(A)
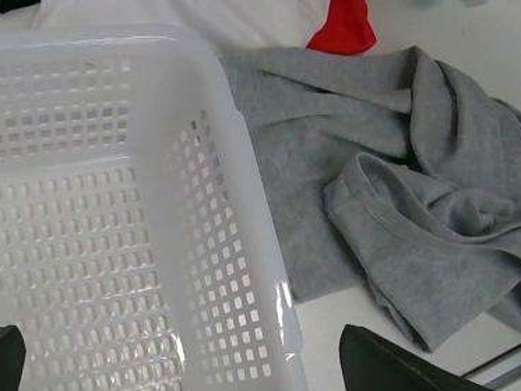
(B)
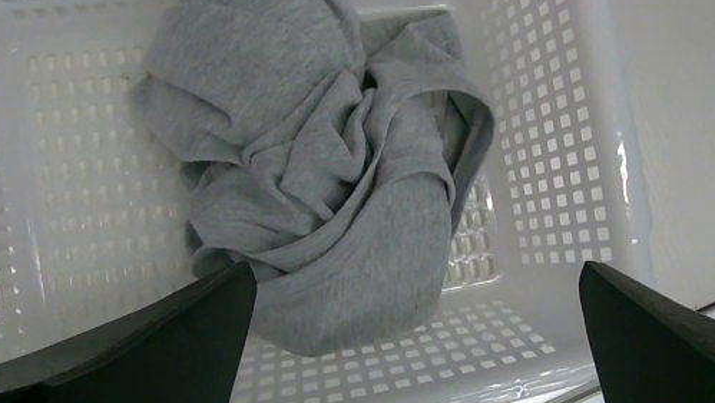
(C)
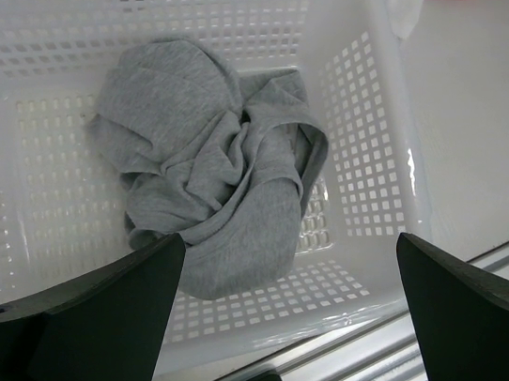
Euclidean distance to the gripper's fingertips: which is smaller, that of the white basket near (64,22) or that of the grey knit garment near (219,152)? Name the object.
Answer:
the grey knit garment
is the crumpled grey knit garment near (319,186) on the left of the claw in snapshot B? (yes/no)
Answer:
yes
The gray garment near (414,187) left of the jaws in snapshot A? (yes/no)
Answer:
no
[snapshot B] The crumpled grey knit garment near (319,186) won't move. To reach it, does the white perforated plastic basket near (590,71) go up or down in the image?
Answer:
down
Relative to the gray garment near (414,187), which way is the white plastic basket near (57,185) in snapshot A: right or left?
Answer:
left
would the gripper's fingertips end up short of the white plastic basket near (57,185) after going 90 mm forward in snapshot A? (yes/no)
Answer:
yes
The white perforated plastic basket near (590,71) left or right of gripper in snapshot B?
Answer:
right
